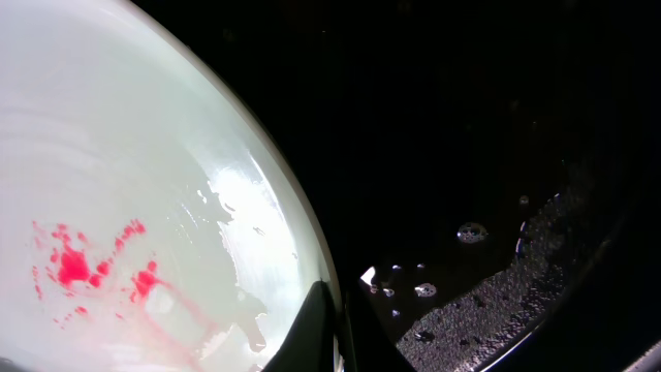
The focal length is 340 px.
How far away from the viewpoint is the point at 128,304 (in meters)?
0.125

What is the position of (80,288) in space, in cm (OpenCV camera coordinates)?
(-9.4, 4.0, 12.6)

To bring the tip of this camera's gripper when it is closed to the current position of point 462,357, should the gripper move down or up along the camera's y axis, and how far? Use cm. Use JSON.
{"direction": "down", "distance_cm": 2.3}

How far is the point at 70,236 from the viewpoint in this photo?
0.387ft

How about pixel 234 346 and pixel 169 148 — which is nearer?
pixel 169 148

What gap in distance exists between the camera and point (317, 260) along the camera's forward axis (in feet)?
0.328

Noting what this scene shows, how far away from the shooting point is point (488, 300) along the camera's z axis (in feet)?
0.332

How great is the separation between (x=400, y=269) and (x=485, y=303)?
0.093 feet

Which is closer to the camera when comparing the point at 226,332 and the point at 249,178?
the point at 249,178

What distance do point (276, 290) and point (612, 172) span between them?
0.099 meters

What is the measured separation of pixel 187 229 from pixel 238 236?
1.8cm

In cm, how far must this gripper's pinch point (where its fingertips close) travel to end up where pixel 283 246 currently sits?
2.3

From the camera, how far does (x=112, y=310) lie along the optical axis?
0.128m

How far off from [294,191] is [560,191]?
0.229ft

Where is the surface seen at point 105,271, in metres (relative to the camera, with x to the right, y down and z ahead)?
(-0.081, 0.032, 0.121)

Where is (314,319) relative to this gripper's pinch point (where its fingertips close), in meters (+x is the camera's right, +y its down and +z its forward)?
(-0.003, -0.007, -0.025)

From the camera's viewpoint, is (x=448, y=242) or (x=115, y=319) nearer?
(x=448, y=242)

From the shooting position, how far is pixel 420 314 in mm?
107

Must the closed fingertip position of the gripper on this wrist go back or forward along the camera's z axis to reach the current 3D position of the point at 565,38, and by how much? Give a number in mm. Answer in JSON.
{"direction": "back", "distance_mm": 23}

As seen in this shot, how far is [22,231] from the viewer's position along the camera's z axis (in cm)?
12.1

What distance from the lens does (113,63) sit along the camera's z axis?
0.094m

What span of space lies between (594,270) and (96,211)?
15.5 centimetres

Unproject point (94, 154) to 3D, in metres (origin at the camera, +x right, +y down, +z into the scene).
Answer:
(-0.074, -0.010, 0.105)

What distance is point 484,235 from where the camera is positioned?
9.3 centimetres

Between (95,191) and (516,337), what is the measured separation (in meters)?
0.144
